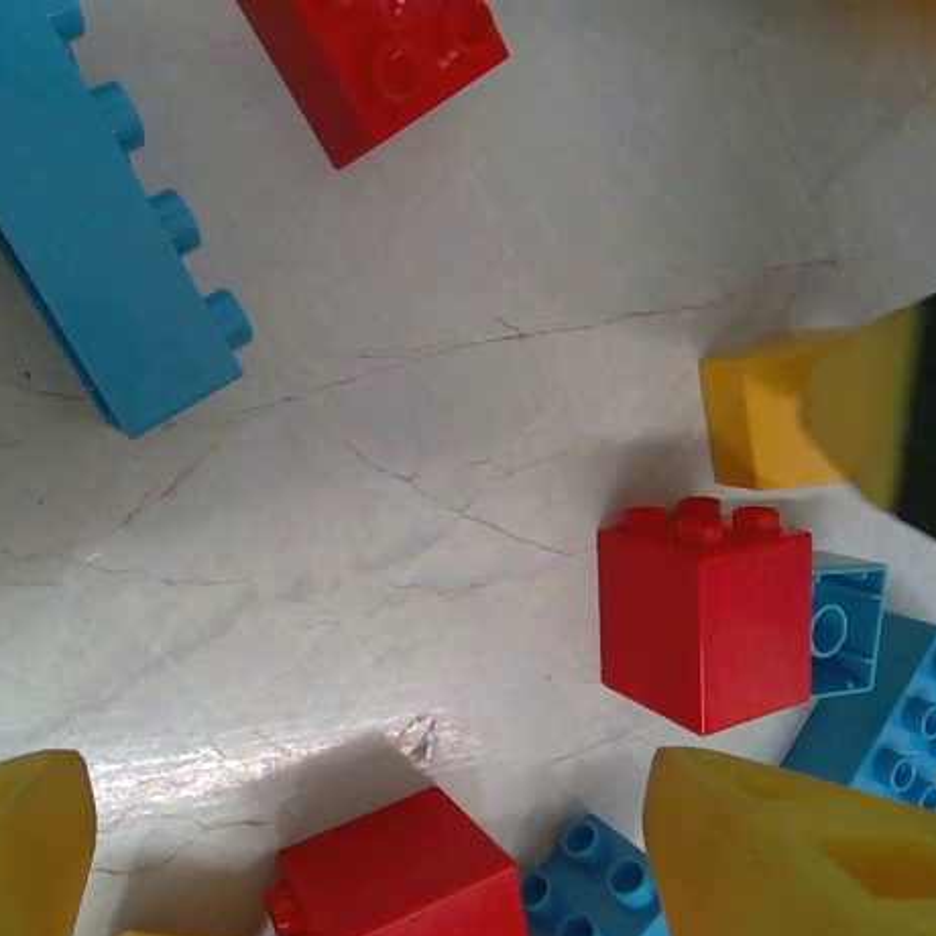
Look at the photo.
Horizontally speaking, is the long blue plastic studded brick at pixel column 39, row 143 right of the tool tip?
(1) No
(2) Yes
(1)

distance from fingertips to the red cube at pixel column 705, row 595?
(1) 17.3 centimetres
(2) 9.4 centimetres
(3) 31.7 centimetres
(2)

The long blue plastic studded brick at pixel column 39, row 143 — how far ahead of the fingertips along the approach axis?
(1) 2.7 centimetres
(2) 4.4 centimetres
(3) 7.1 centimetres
(2)

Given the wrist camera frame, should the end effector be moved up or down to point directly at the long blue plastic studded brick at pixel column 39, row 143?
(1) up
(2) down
(1)

